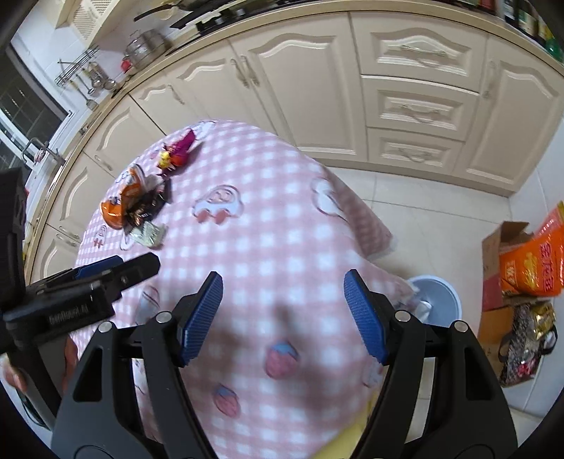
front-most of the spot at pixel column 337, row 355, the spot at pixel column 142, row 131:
the spot at pixel column 337, row 355
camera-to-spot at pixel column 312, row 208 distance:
18cm
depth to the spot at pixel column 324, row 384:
12cm
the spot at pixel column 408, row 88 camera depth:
51cm
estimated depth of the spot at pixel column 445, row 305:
49cm
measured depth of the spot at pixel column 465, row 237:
69cm
